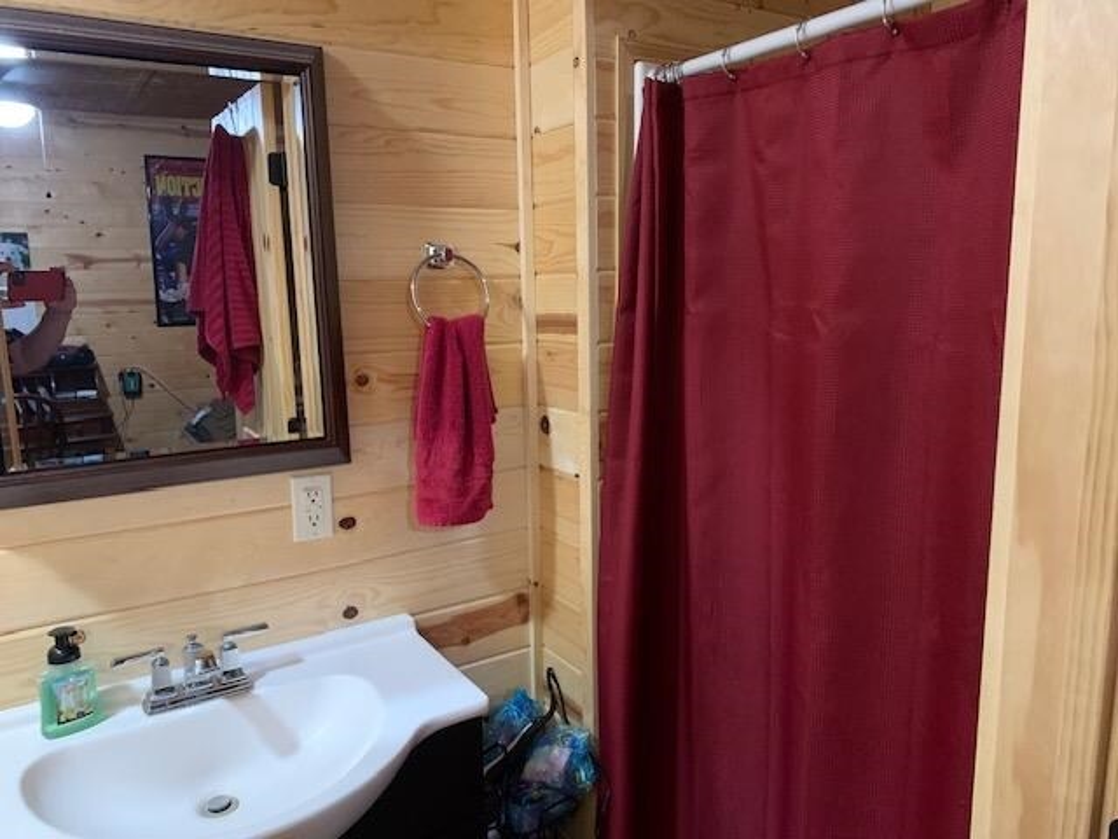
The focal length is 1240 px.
Prompt: distance from camera to the towel ring @ (442,263)? Answer in cm.
Response: Approximately 242 cm.

Prompt: How far is the green soap bottle from me, looking through this camera? Answer in cm.
Response: About 208 cm from the camera.

Prompt: What's the straight distance from the green soap bottle @ (69,687) over to the towel ring @ (442,263)? Answer in cm.
Response: approx 102 cm

